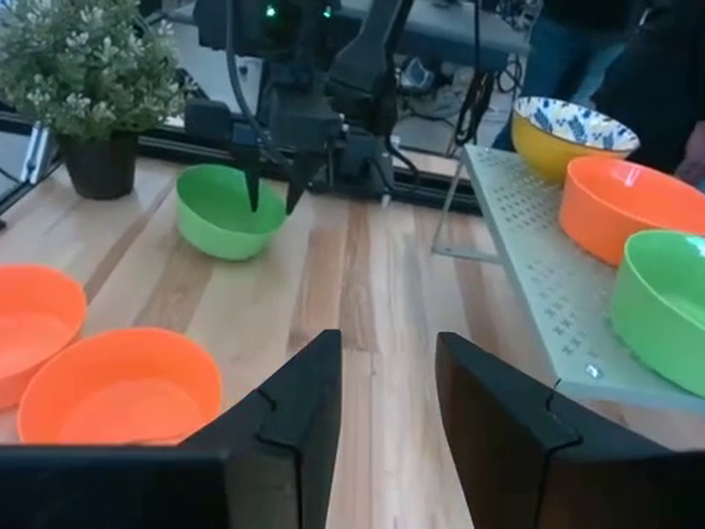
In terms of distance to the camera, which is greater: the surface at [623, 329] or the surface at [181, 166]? the surface at [181, 166]
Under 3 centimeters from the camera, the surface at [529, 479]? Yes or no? no
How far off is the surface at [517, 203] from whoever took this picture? 42.2 centimeters
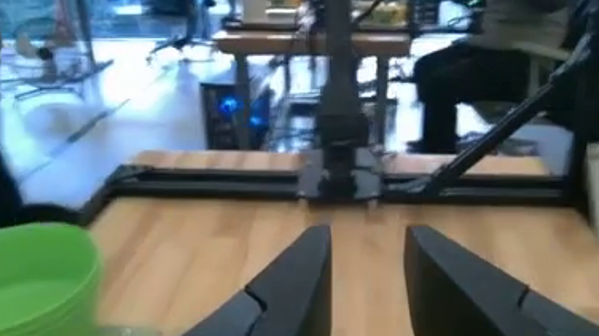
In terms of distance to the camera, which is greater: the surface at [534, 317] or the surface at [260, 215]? the surface at [260, 215]
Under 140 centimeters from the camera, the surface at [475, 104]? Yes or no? no
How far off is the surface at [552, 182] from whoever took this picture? 80.9 centimeters
